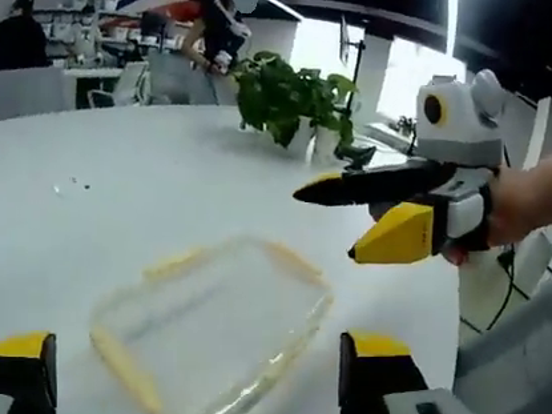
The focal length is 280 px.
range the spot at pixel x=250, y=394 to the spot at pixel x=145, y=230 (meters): 0.242
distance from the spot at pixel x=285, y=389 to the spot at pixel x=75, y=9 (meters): 5.871
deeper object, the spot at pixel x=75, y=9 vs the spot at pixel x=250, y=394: spot at pixel x=75, y=9
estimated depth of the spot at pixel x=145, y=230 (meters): 0.335
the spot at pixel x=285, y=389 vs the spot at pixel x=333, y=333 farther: spot at pixel x=333, y=333
